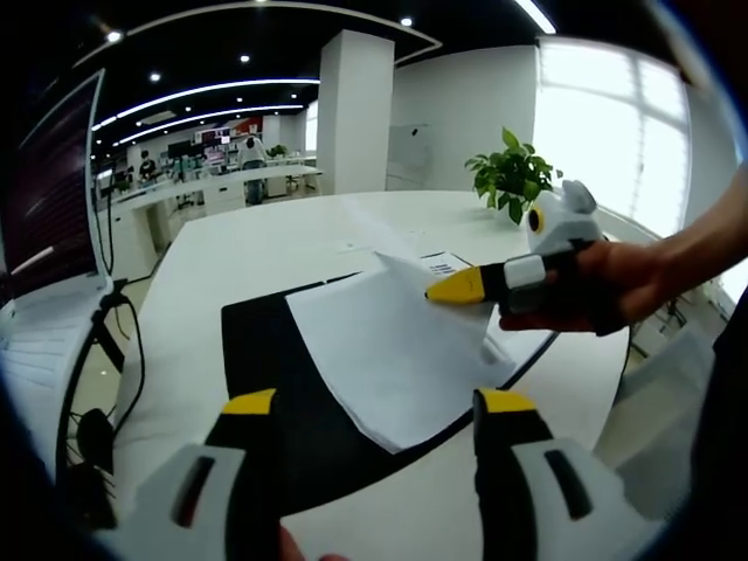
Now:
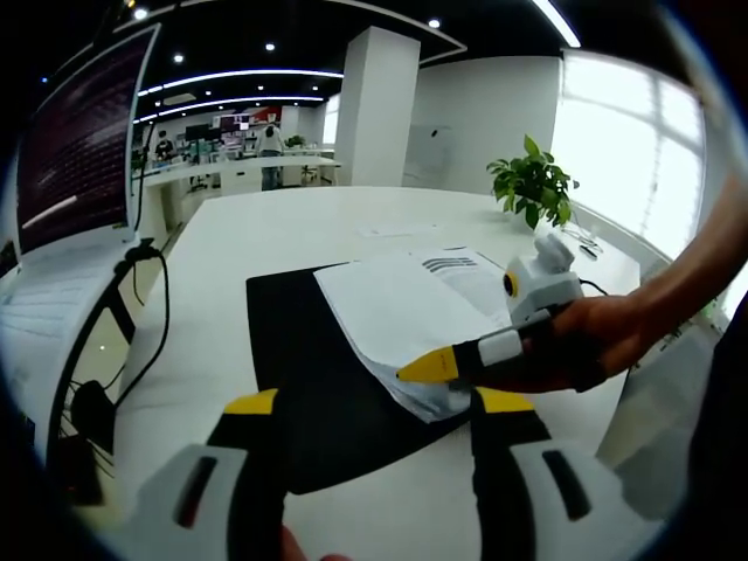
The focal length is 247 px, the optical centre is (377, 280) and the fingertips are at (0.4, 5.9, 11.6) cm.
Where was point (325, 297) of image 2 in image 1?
[296, 324]
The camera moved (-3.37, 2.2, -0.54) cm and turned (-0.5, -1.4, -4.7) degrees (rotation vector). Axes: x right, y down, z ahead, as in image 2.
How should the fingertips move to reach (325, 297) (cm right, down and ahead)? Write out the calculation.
In image 1: (296, 324)
Lens distortion: too large to triangulate
Depth: about 34.2 cm
Right of the camera = (x - centre x) * depth / focal length = (325 - 377) * 34.2 / 247 = -7.2 cm
Down from the camera = (y - centre y) * depth / focal length = (297 - 280) * 34.2 / 247 = 2.4 cm
Offset = (right, down, depth) - fingertips = (-7.2, 2.4, 34.2) - (0.4, 5.9, 11.6) = (-7.6, -3.5, 22.6) cm
Between the fingers? no
